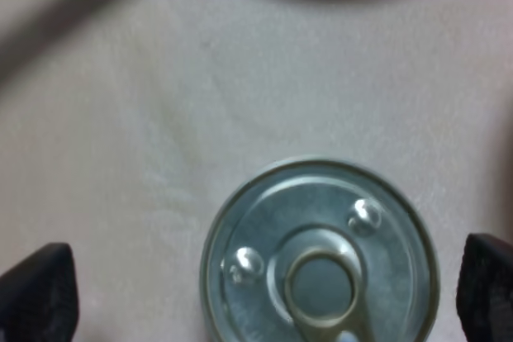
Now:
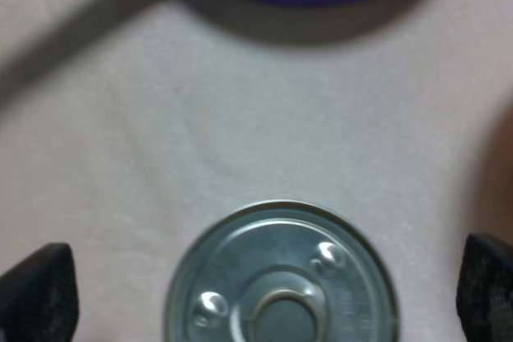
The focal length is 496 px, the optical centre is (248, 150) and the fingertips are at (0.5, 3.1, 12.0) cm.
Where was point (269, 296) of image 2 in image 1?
[305, 254]
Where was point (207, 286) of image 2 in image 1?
[243, 242]
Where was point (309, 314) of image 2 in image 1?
[345, 273]
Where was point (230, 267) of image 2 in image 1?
[265, 224]
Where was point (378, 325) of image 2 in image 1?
[416, 286]
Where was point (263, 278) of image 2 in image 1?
[298, 236]
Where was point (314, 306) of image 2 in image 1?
[350, 264]
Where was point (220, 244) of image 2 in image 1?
[256, 201]
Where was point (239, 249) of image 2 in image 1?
[275, 206]
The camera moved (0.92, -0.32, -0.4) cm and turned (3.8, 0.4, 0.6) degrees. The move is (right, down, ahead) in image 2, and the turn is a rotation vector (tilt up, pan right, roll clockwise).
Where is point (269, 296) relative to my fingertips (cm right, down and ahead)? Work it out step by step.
Same point in image 1: (305, 254)
Lens distortion: small
Without the rotation = (305, 254) rotated by (-3.8, -0.4, -0.6) degrees = (304, 288)
Parallax in x = 304 - 269 = 35 px
Pixels from centre = 304 - 248 = 56 px
Depth = (focal length * move right - pixels from centre * move ahead) / parallax = (496 * 0.92 - 56 * (-0.4)) / 35 = (456.32 - (-22.4)) / 35 = 478.72 / 35 = 13.7 cm
Right of the camera = (x - centre x) * depth / focal length = (269 - 248) * 13.7 / 496 = 0.6 cm
Down from the camera = (y - centre y) * depth / focal length = (296 - 150) * 13.7 / 496 = 4.0 cm
Offset = (right, down, depth) - fingertips = (0.6, 4.0, 13.7) - (0.5, 3.1, 12.0) = (0.1, 0.9, 1.7) cm
Between the fingers? maybe
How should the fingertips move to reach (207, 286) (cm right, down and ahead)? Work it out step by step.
Same point in image 1: (243, 242)
Lens distortion: small
Without the rotation = (243, 242) rotated by (-3.8, -0.4, -0.6) degrees = (241, 277)
Parallax in x = 241 - 207 = 34 px
Pixels from centre = 241 - 248 = -7 px
Depth = (focal length * move right - pixels from centre * move ahead) / parallax = (496 * 0.92 - (-7) * (-0.4)) / 34 = (456.32 - 2.8) / 34 = 453.52 / 34 = 13.3 cm
Right of the camera = (x - centre x) * depth / focal length = (207 - 248) * 13.3 / 496 = -1.1 cm
Down from the camera = (y - centre y) * depth / focal length = (286 - 150) * 13.3 / 496 = 3.6 cm
Offset = (right, down, depth) - fingertips = (-1.1, 3.6, 13.3) - (0.5, 3.1, 12.0) = (-1.6, 0.5, 1.3) cm
Between the fingers? maybe
